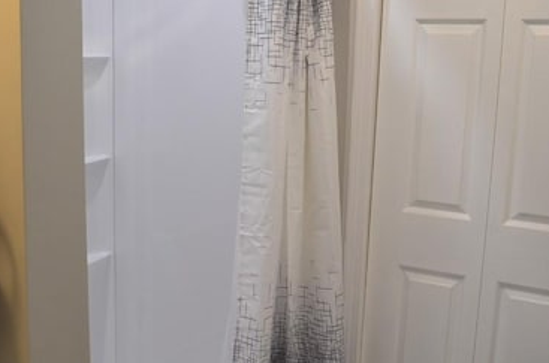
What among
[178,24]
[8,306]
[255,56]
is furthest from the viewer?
[178,24]

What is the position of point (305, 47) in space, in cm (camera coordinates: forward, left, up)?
(228, -10, 42)

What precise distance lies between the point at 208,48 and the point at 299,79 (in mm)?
626

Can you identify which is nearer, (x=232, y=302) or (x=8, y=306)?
(x=8, y=306)

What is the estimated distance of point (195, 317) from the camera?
9.61ft

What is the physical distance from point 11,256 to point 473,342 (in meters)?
1.62

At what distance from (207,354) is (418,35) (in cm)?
148

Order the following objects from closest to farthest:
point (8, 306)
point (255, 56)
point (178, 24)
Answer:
point (8, 306)
point (255, 56)
point (178, 24)

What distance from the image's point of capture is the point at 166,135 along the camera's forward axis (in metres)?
2.89

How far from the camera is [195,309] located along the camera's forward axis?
9.59 ft

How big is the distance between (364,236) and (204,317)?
0.79 metres

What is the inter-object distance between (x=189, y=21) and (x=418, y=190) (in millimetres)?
1079

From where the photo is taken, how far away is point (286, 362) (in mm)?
2348

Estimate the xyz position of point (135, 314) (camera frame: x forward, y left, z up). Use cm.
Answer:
(305, 59, -57)

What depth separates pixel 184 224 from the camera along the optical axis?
114 inches

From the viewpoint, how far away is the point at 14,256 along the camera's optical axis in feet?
4.51

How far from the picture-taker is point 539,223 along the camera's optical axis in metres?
2.32

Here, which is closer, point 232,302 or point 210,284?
point 232,302

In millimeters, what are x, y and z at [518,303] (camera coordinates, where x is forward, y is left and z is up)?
(2365, -765, -388)

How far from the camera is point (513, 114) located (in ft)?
7.55

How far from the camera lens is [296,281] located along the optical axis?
7.66 ft

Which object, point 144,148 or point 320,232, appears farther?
point 144,148

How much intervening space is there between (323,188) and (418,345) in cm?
66
